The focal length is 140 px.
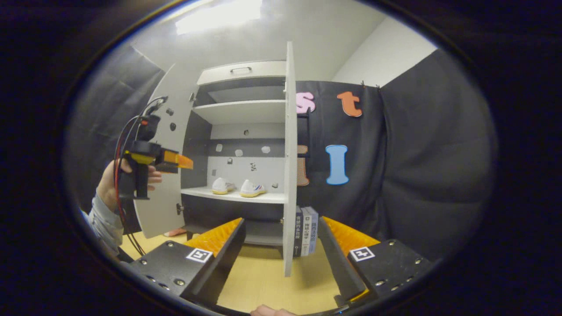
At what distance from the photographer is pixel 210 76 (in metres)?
0.588

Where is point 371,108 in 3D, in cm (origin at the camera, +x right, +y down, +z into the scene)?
(75.0, -50.7, 92.8)

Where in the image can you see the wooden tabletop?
(259,281)

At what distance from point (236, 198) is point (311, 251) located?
452mm

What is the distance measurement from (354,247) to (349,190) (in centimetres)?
95.2

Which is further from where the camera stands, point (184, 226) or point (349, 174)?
point (349, 174)

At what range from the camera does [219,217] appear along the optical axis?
29.58 inches

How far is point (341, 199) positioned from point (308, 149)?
0.476 m

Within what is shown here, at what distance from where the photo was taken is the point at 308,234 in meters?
0.524

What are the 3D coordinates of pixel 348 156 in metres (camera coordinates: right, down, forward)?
(0.487, -0.041, 0.940)

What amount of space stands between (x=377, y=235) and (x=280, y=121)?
50.19 inches

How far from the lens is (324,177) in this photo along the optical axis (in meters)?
0.951

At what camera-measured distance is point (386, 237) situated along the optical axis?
2.397 ft

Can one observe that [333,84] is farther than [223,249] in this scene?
Yes

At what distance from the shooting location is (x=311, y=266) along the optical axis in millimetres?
436

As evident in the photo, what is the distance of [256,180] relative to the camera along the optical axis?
826mm

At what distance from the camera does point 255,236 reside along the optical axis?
1.771ft

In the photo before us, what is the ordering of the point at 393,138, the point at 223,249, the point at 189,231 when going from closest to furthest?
the point at 223,249
the point at 189,231
the point at 393,138
